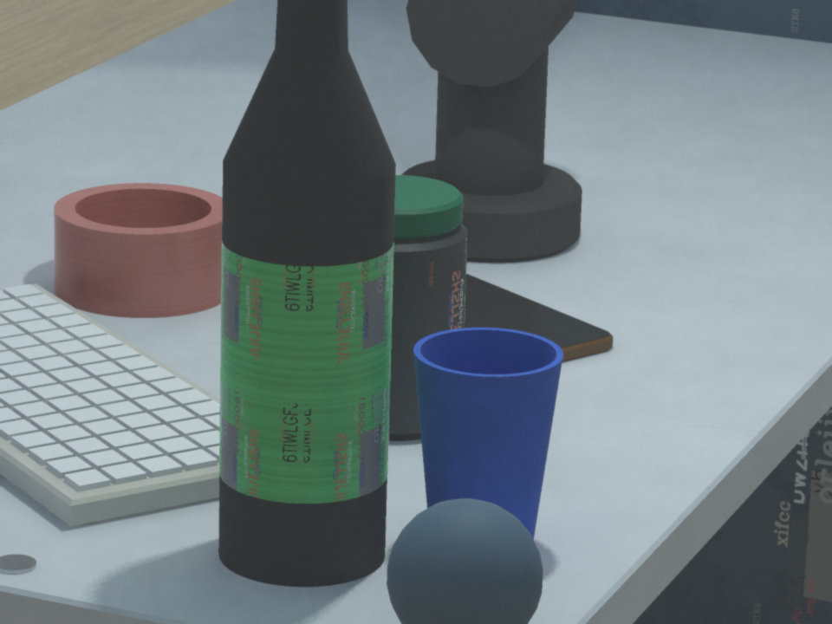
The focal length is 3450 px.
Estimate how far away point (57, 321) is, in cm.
182.4
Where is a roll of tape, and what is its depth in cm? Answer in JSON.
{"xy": [139, 250], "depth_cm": 187.3}
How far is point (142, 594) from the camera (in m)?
1.524
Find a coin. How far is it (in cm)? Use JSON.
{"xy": [16, 564], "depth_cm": 154.7}
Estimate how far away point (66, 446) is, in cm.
165.2
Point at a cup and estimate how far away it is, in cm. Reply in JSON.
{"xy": [487, 416], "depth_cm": 153.9}
